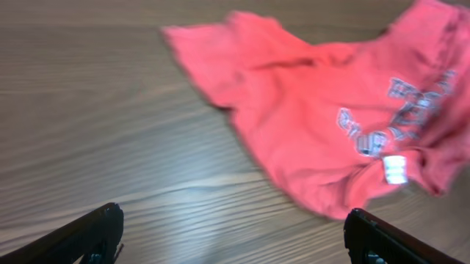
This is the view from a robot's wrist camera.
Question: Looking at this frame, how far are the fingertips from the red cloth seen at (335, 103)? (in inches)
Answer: 12.2 inches

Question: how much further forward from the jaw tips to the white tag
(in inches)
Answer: 7.4 inches

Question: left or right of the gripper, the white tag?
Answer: Right

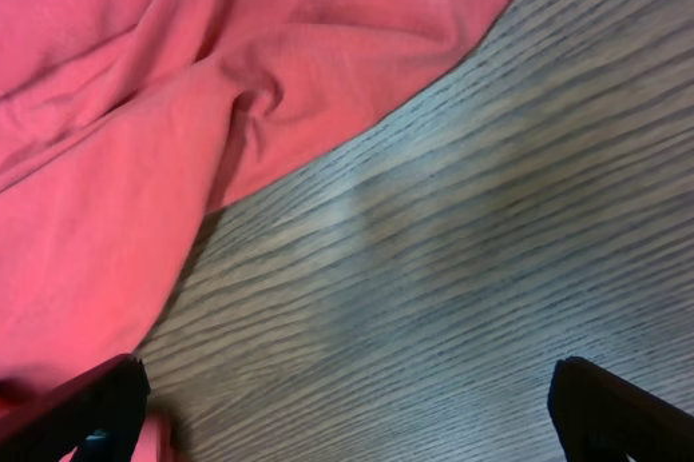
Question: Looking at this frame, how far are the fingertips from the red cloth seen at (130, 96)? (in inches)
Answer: 7.5 inches

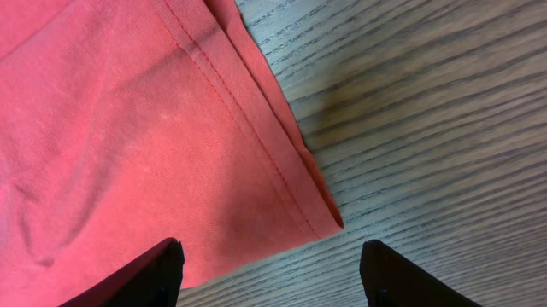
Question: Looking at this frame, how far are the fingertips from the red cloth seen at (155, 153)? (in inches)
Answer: 3.5 inches

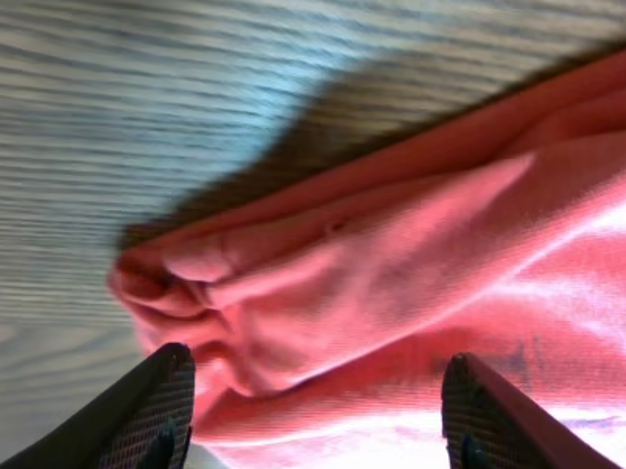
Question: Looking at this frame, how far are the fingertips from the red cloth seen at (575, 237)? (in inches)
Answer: 3.1 inches

